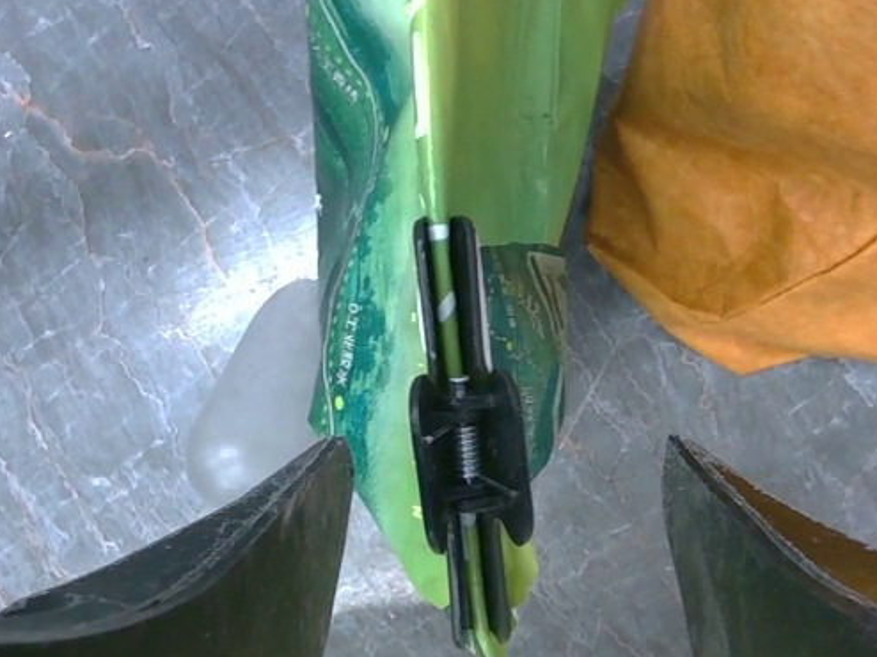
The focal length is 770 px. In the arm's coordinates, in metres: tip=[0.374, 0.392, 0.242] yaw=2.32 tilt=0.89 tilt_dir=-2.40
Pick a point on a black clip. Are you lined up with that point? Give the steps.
Black clip: pixel (464, 407)
Spot straight below the gripper: (505, 449)
Error right in the image ~ -0.008 m
Error up in the image ~ 0.009 m
Image right, in the arm's axes = (cos(yaw), sin(yaw)) = (cos(2.32), sin(2.32)) = (-0.681, 0.732)
Image up, in the arm's axes = (-sin(yaw), cos(yaw)) = (-0.732, -0.681)
Move = error right * image right + error up * image up = -0.008 * (-0.681, 0.732) + 0.009 * (-0.732, -0.681) = (-0.001, -0.012) m
Target = tip + move = (0.374, 0.392) + (-0.001, -0.012) = (0.373, 0.380) m
Length of the move = sqrt((-0.001)**2 + (-0.012)**2) = 0.012 m
Lined up (within 0.02 m)? 0.012 < 0.02, so yes
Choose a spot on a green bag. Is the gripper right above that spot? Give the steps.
Green bag: pixel (458, 22)
Spot straight below the gripper: (505, 449)
Error right in the image ~ -0.009 m
Error up in the image ~ 0.094 m
Image right, in the arm's axes = (cos(yaw), sin(yaw)) = (cos(2.32), sin(2.32)) = (-0.681, 0.732)
Image up, in the arm's axes = (-sin(yaw), cos(yaw)) = (-0.732, -0.681)
Move = error right * image right + error up * image up = -0.009 * (-0.681, 0.732) + 0.094 * (-0.732, -0.681) = (-0.063, -0.071) m
Target = tip + move = (0.374, 0.392) + (-0.063, -0.071) = (0.311, 0.321) m
Length of the move = sqrt((-0.063)**2 + (-0.071)**2) = 0.095 m
Lined up (within 0.02 m)? 0.095 >= 0.02, so no
